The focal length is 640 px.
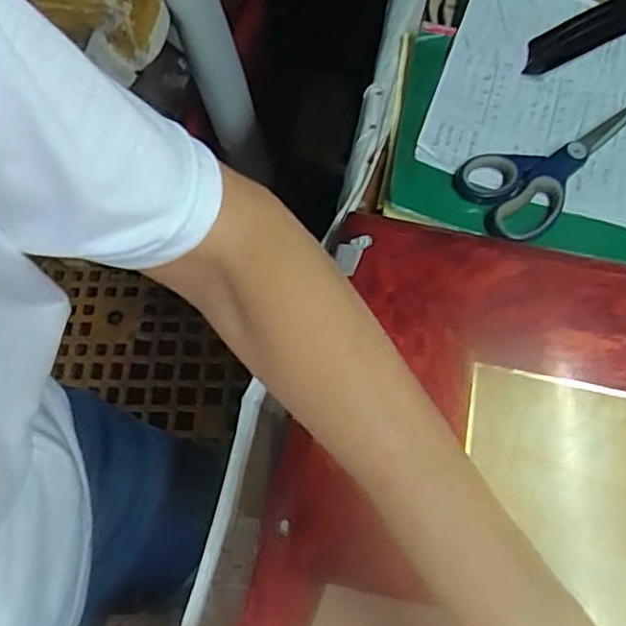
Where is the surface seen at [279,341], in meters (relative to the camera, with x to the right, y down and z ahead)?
(-0.014, 0.012, 0.269)

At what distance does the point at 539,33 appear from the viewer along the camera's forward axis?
0.558 meters

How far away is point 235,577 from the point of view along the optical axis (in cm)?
41.2

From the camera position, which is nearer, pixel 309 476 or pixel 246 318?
pixel 246 318

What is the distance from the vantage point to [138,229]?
0.797ft

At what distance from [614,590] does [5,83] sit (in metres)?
0.366

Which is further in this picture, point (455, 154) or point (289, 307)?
point (455, 154)

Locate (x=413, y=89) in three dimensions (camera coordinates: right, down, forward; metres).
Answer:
(0.085, -0.188, 0.533)

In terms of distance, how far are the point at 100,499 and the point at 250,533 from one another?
0.132m

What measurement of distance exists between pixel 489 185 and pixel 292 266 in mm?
275

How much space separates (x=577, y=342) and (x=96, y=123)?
0.324 m

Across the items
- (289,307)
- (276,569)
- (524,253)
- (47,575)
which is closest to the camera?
(289,307)

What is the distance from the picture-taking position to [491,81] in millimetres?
546

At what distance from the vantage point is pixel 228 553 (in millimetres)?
411

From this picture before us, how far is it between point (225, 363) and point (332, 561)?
0.786 meters

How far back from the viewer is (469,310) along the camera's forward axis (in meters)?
0.420

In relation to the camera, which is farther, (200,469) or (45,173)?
(200,469)

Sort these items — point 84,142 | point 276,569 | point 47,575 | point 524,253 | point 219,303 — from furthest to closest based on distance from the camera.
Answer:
1. point 524,253
2. point 47,575
3. point 276,569
4. point 219,303
5. point 84,142

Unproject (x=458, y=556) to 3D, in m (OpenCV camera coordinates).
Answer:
(0.057, 0.095, 0.254)

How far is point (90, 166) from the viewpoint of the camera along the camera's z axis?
0.216 m

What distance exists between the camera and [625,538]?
35.6 cm

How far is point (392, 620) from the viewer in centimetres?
33.5

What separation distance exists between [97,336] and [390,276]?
838mm
